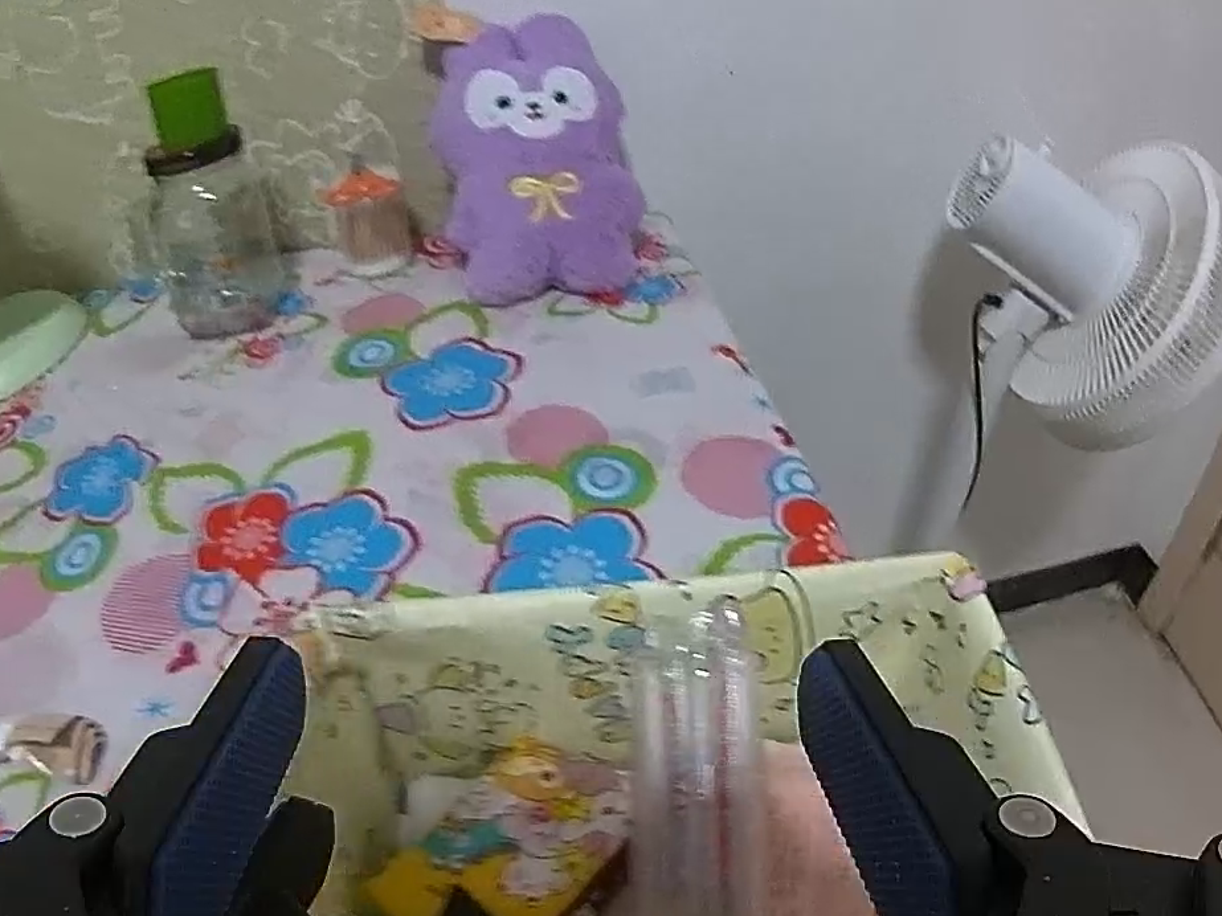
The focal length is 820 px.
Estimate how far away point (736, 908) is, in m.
0.164
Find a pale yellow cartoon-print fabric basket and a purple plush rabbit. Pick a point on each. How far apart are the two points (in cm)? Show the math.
Pale yellow cartoon-print fabric basket: at (420, 687), depth ≈ 22.6 cm
Purple plush rabbit: at (530, 119), depth ≈ 52.2 cm
Offset in the image plane ≈ 28.8 cm
Depth offset = 52.2 - 22.6 = 29.6 cm
Distance = sqrt(offset in the image plane^2 + depth offset^2) = sqrt(28.8^2 + 29.6^2) = 41.3 cm
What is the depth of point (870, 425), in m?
0.856
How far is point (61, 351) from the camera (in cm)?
55.0
